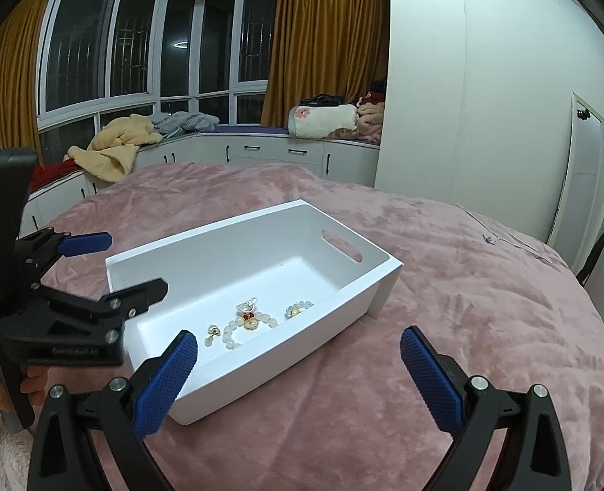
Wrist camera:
[request] What is the distance between the camera and pixel column 312, row 164 in cm?
[reply] 166.0 centimeters.
[request] Depth estimate for the pink bed at column 443, row 280, please. (in cm)
[reply] 40.8 centimeters.
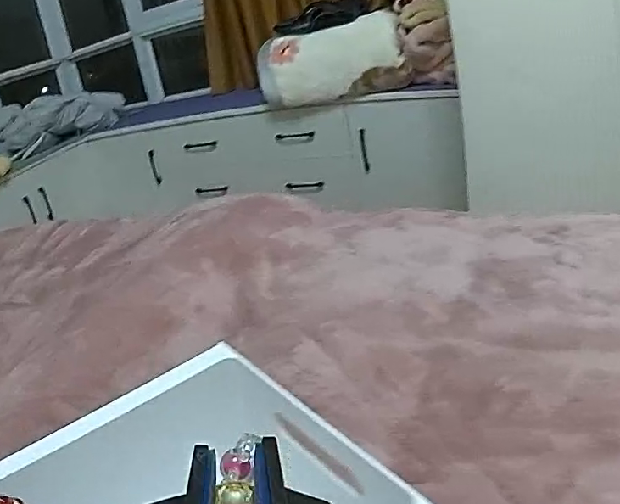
[request] What is the distance between the camera and pixel column 104, row 353 in cm?
[reply] 44.2 centimeters.
[request] Depth estimate for the pink bed cover at column 575, row 398, please. (in cm)
[reply] 37.4 centimeters.
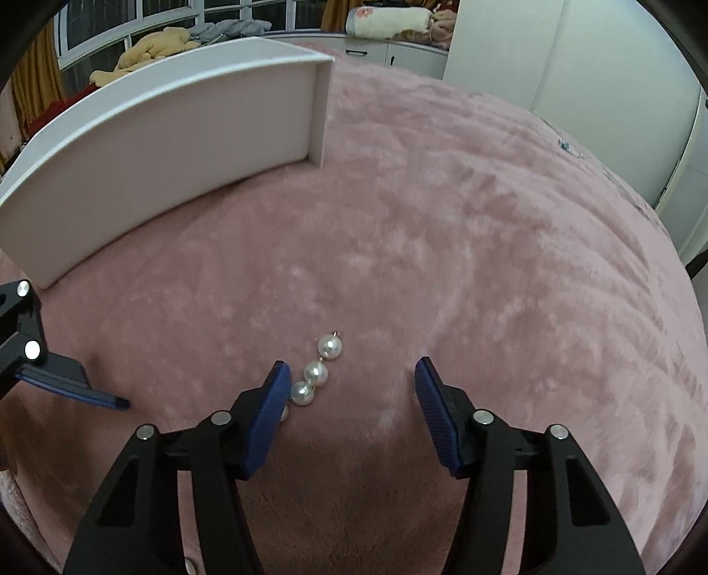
[request] What is the distance between the camera and the white tray at column 167, row 132 in cm?
[reply] 11.8 centimeters.
[request] Depth estimate for the pink blanket at column 465, row 231, please. (in cm)
[reply] 18.6 centimeters.
